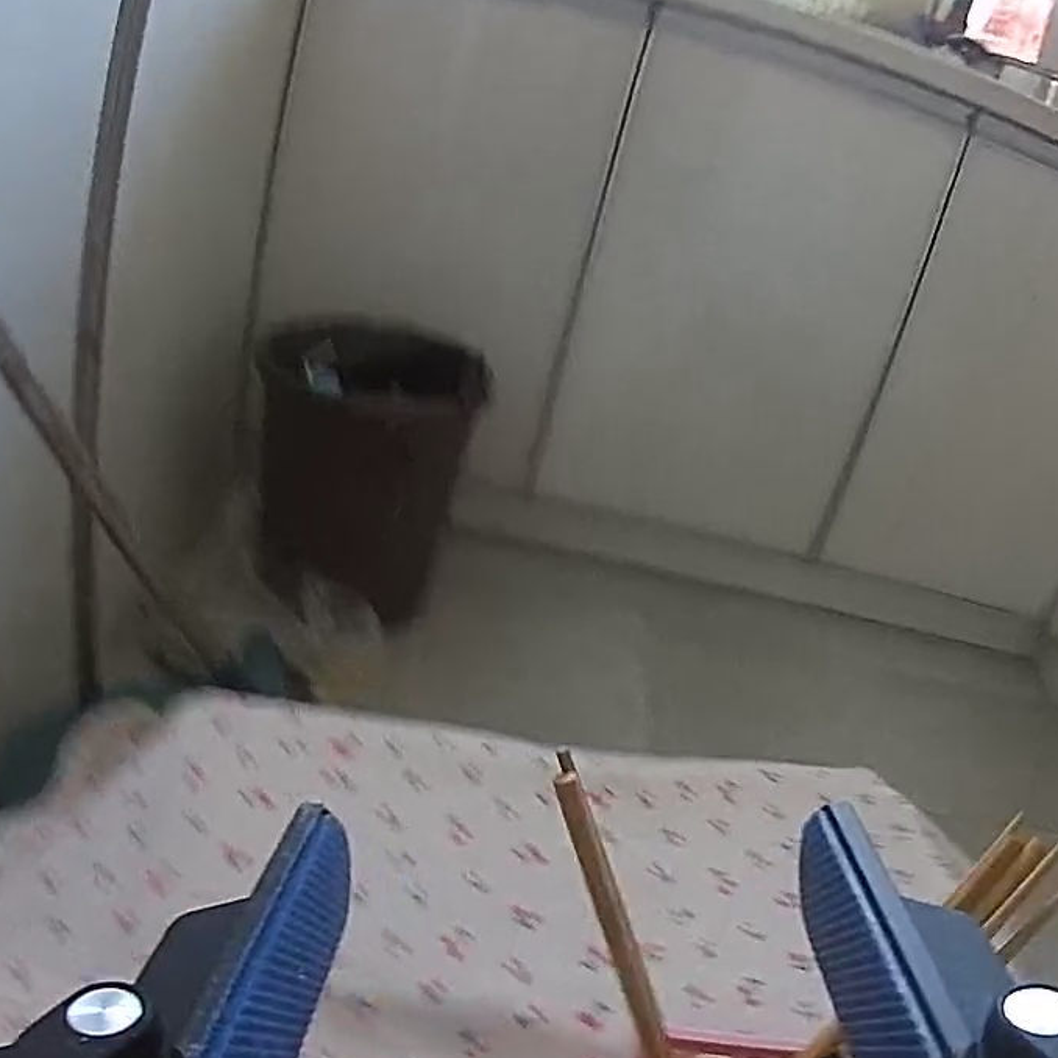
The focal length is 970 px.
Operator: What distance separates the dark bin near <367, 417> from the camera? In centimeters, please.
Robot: 90.2 cm
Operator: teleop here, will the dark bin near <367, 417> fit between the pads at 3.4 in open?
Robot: no
